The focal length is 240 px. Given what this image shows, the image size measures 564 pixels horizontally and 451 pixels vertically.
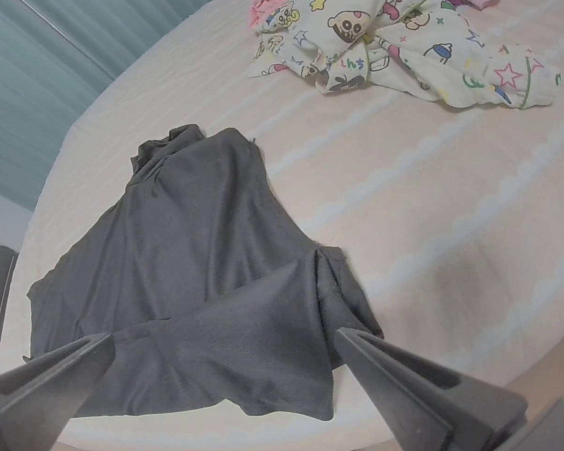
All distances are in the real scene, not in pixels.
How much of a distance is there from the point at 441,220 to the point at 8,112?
89.55 inches

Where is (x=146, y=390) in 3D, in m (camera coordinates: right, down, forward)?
(-0.125, 0.170, 0.189)

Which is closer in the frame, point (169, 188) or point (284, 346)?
point (284, 346)

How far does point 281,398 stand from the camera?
0.160m

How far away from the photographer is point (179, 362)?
0.192 m

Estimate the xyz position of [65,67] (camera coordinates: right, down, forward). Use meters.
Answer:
(-1.291, -1.018, 0.927)

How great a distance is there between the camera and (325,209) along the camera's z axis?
0.226m

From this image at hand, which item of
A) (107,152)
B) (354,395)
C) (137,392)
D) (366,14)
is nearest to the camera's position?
(354,395)

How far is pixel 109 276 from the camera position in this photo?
28.4 centimetres

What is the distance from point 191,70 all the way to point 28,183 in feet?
7.261

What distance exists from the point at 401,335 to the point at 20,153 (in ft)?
8.034

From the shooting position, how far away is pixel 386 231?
19.8 centimetres

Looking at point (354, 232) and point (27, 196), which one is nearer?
point (354, 232)

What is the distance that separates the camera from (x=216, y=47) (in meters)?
0.492

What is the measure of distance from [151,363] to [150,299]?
71mm

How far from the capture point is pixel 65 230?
0.415 m

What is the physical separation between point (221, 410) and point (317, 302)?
0.124 meters

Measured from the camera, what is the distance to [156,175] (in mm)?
325

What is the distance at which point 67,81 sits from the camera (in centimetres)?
99.9

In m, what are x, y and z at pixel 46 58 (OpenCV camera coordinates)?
(-1.372, -1.054, 0.818)

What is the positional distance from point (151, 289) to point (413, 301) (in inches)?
10.05

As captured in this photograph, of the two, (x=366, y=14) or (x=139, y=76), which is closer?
(x=366, y=14)

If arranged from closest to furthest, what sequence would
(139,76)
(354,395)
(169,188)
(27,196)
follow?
1. (354,395)
2. (169,188)
3. (139,76)
4. (27,196)
